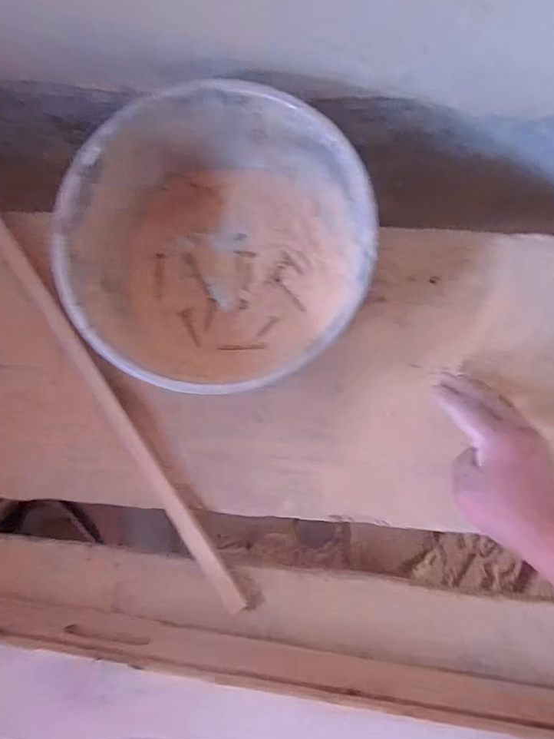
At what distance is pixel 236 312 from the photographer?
464 mm

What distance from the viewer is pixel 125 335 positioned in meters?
0.444

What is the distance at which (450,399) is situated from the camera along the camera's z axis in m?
0.379

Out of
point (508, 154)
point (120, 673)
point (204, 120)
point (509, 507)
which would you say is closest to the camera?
point (509, 507)

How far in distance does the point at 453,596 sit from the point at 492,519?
143mm

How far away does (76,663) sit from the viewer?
36.3 centimetres

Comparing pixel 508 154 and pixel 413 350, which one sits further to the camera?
pixel 508 154

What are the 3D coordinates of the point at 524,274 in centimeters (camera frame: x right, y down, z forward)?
(24.9, -9.5, 44.7)

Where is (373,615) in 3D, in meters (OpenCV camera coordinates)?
(0.094, 0.239, 0.430)

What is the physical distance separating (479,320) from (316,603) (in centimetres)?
32.4

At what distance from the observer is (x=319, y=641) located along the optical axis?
0.433 m

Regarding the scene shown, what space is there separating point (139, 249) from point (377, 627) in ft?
1.448

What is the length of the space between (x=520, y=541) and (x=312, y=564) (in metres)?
0.861

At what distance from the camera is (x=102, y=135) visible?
40.9cm

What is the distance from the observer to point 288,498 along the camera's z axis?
44.5cm

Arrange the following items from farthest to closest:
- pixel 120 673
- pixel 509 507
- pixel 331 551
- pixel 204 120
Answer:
1. pixel 331 551
2. pixel 204 120
3. pixel 120 673
4. pixel 509 507

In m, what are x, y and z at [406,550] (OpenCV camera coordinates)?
(0.318, 0.445, 1.089)

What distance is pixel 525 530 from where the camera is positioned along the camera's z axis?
0.313 meters

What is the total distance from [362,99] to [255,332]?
25.7 cm

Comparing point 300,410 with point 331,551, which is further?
point 331,551

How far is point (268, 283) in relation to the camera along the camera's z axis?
46.4 cm

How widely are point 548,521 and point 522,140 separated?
1.298ft
